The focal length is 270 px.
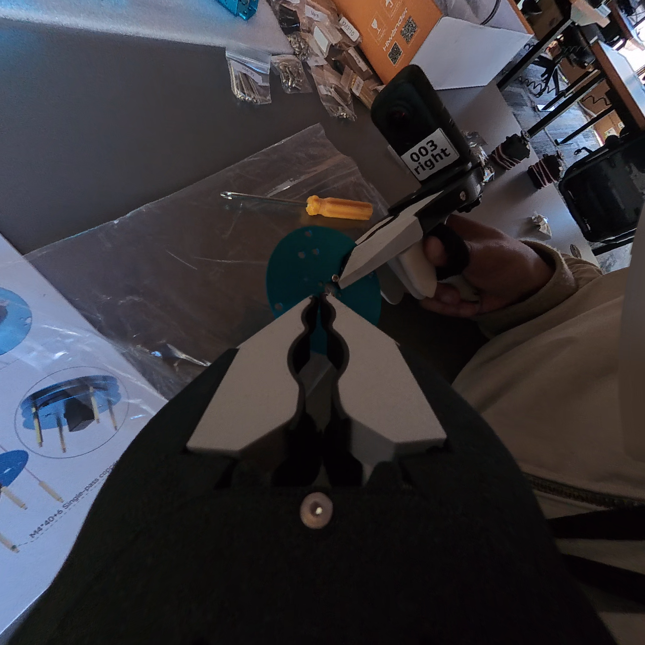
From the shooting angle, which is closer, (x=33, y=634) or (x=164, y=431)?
(x=33, y=634)

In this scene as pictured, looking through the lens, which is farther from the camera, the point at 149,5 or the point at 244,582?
the point at 149,5

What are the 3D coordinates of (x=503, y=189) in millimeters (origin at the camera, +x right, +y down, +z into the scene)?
(297, -218, 444)

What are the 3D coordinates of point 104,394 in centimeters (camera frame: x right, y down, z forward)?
(-12.2, 4.0, 15.1)

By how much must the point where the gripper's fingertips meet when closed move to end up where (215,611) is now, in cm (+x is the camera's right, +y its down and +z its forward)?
(-1.5, 5.6, -11.4)

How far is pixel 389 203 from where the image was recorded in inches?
12.06

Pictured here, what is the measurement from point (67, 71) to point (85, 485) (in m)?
0.269

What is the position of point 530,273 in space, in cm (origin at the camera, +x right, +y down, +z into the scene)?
(16.9, -4.0, 22.0)

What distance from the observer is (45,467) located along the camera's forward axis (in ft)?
0.439

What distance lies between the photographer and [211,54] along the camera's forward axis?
24.9cm

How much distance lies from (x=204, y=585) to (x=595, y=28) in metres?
4.611

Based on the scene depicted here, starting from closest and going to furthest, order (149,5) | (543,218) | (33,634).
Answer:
(33,634), (149,5), (543,218)

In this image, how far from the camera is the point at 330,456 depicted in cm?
19.7

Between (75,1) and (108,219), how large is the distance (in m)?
0.178

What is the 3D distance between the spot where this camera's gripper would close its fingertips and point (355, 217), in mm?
146

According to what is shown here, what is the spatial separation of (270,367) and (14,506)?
0.150 meters

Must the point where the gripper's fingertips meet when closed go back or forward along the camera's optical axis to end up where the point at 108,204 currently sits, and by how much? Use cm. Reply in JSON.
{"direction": "forward", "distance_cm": 2.6}

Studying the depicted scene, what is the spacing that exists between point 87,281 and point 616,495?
0.310 metres

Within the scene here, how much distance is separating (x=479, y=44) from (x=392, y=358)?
21.39 inches

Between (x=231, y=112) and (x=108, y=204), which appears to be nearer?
(x=108, y=204)

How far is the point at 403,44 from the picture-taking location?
1.066ft

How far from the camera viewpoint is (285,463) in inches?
7.24

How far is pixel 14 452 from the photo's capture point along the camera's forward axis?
0.131 m

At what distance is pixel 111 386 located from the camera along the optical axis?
153 millimetres

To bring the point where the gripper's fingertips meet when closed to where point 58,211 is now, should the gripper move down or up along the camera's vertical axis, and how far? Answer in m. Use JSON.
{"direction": "up", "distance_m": 0.053}

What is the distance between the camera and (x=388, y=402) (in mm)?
76

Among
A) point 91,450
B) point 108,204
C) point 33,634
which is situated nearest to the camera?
point 33,634
